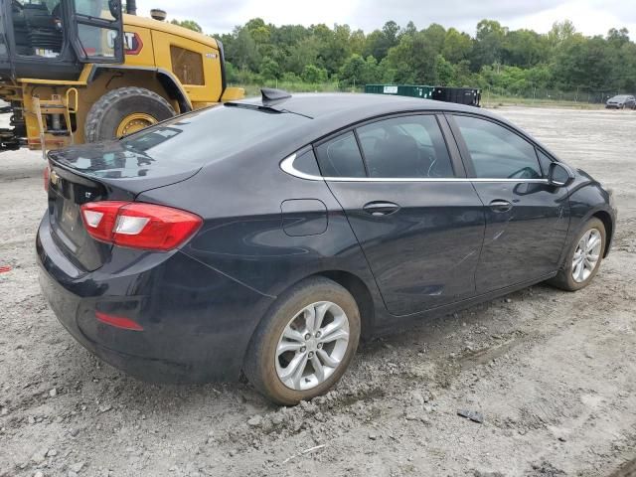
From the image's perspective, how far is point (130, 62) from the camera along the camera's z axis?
8328 millimetres

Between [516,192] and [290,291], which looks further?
[516,192]

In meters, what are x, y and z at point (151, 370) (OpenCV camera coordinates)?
(-0.75, 0.59, 2.42)

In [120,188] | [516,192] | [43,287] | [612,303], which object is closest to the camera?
[120,188]

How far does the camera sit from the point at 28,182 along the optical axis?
801 centimetres

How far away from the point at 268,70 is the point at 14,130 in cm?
7064

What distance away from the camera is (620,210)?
7633 millimetres

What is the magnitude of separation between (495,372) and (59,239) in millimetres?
2611

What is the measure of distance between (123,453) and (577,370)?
2675 mm

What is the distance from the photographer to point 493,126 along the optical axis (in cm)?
382

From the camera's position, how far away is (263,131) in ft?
9.59

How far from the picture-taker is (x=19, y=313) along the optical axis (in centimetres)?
371

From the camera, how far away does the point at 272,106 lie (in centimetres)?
330

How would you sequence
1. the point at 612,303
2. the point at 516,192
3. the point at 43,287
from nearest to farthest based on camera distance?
the point at 43,287, the point at 516,192, the point at 612,303

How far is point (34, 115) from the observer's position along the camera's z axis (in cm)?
761

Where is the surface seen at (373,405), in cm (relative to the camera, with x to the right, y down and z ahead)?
(30, 90, 289)

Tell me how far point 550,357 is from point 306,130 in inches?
85.3

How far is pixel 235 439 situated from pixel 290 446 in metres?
0.27

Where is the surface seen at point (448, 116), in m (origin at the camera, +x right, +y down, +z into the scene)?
(0.85, -0.79, 3.50)

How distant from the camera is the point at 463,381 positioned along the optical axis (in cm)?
317

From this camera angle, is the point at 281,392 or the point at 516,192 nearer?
the point at 281,392

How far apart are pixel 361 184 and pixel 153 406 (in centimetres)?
160

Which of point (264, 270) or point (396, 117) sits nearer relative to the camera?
point (264, 270)
